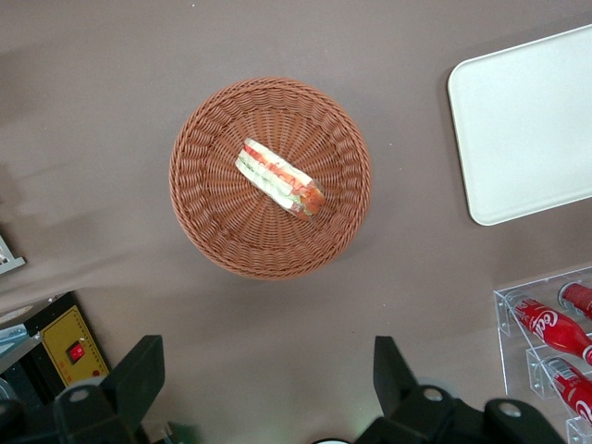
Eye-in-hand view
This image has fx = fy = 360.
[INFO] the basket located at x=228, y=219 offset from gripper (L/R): 9.7 cm left.
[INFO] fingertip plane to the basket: 41.5 cm.
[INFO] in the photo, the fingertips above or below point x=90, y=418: Above.
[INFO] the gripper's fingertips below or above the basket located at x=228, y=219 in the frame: Below.
